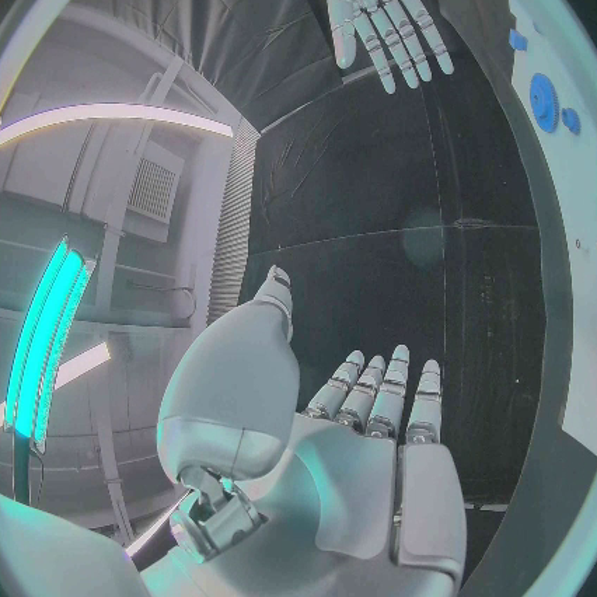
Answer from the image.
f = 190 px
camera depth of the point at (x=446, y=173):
21.0 in
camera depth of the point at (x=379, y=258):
26.8 in
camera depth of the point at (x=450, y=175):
20.6 in
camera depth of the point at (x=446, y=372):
19.4 in
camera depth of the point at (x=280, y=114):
42.0 in
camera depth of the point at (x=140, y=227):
57.3 in
